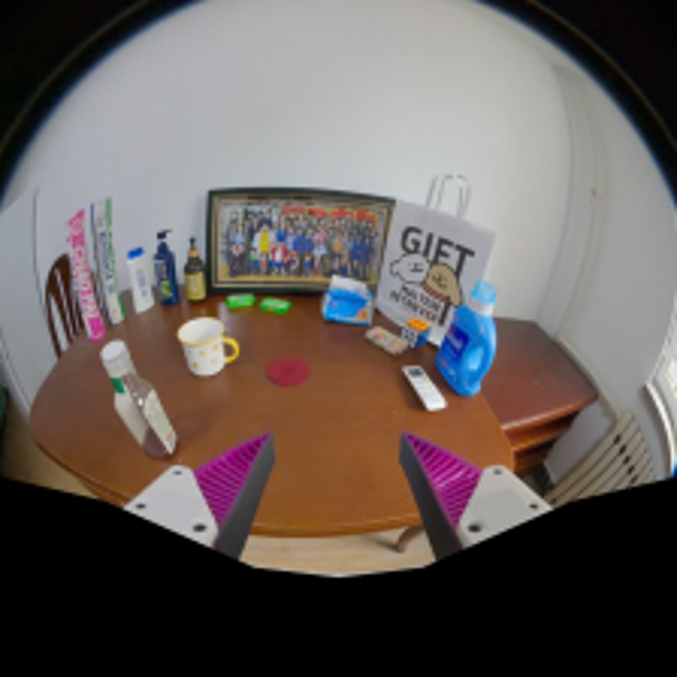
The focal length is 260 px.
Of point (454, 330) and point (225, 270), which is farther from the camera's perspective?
point (225, 270)

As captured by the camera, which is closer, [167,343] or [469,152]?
[167,343]

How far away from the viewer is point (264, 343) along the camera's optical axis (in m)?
0.618

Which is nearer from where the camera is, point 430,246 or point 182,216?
point 430,246

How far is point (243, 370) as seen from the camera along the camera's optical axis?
1.736 ft

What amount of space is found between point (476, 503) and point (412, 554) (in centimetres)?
118.9

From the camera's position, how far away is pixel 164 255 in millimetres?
623

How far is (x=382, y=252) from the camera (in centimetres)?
84.3

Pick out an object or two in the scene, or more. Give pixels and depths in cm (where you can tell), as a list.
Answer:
- blue jug (469,333): 50.6 cm
- blue container (346,300): 72.1 cm
- clear bottle (131,394)
- framed group photograph (297,234): 77.1 cm
- red coaster (288,373): 54.2 cm
- counter (303,424): 44.0 cm

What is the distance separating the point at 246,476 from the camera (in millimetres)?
96

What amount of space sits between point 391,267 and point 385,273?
30 mm

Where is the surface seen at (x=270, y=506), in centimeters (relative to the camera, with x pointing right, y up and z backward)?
(-9.8, -23.8, -30.6)

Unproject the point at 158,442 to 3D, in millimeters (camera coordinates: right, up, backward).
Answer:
(-264, -154, -292)

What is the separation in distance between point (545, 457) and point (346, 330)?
1.176 metres

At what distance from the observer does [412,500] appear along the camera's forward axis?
0.335 metres

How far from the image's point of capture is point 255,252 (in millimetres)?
770

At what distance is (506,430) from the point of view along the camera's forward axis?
570 millimetres

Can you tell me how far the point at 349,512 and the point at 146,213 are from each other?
1041mm
